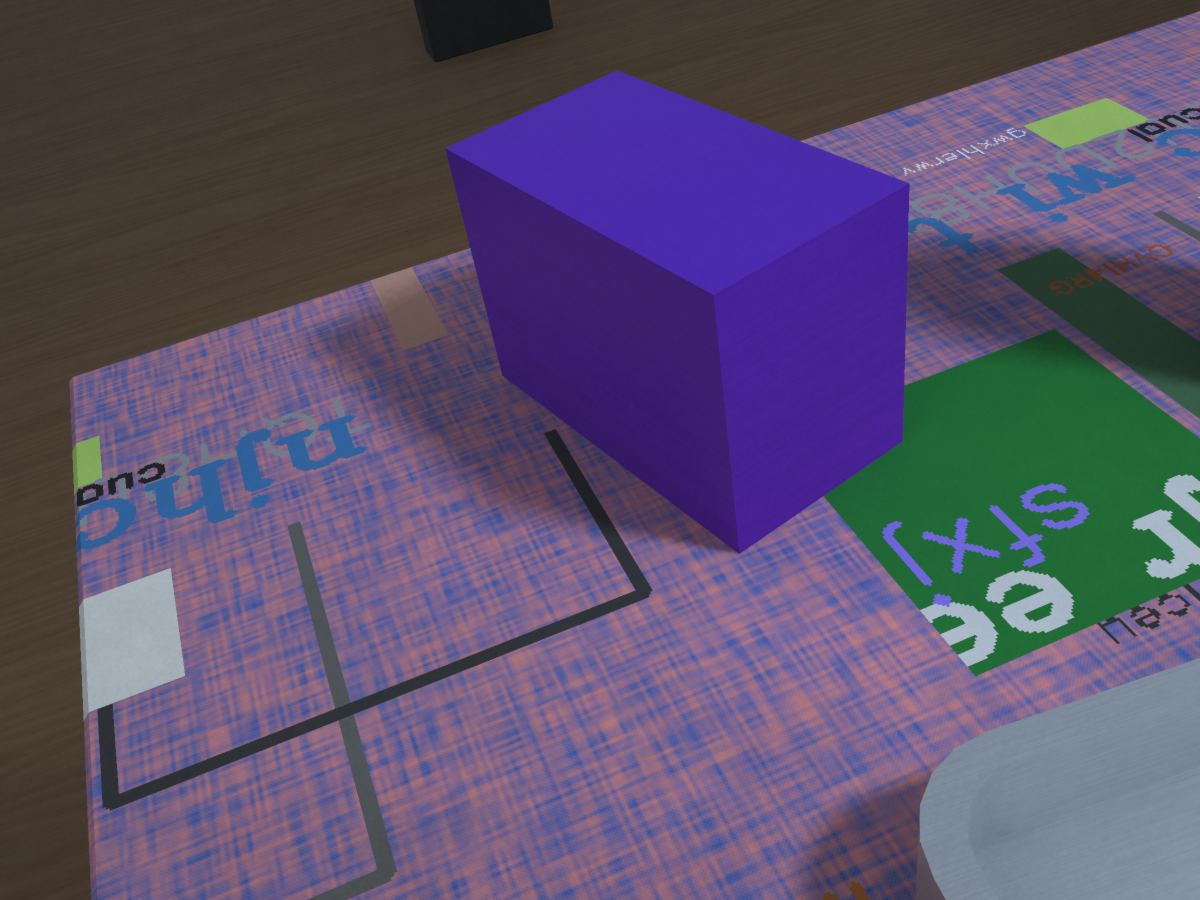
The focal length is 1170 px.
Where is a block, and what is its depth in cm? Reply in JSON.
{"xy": [693, 295], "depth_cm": 23.4}
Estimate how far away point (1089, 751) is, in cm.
19.9
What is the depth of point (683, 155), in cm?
27.4
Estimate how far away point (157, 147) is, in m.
2.525
